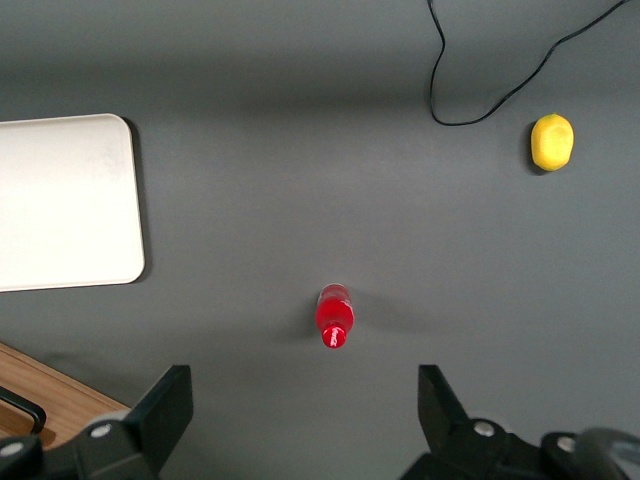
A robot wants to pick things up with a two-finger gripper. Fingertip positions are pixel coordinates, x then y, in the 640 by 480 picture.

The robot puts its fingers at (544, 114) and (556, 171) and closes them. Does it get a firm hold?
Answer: Yes

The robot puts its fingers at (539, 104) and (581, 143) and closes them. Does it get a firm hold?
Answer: No

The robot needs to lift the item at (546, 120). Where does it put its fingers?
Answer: [[541, 115], [549, 173]]

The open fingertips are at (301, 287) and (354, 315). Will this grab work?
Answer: No

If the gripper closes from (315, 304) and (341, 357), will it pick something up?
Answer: Yes

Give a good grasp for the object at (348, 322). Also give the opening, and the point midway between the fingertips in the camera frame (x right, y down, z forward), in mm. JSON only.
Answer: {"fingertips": [[312, 307], [363, 336]], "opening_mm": 72, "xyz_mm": [16, 98, 462]}

